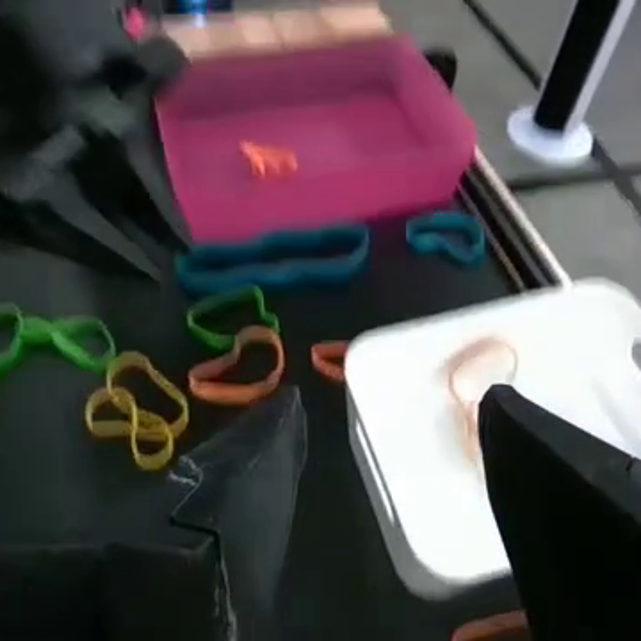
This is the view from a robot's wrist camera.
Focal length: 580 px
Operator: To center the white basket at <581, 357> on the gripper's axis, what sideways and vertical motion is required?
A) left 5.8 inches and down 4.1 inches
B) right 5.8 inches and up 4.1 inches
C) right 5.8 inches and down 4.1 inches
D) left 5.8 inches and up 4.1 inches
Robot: C) right 5.8 inches and down 4.1 inches
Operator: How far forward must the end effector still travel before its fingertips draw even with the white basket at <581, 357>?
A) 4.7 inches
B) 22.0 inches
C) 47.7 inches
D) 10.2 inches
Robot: D) 10.2 inches
